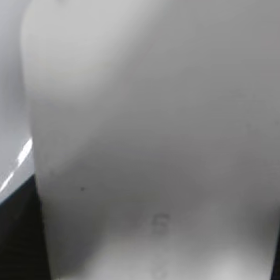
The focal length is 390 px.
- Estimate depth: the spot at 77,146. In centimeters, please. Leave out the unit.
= 8.8
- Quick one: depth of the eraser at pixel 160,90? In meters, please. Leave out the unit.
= 0.082
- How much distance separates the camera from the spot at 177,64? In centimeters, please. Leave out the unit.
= 8.0
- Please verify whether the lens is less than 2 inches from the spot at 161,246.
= No
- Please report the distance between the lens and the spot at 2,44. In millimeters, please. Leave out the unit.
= 134
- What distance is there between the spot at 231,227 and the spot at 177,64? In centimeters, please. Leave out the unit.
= 4.2
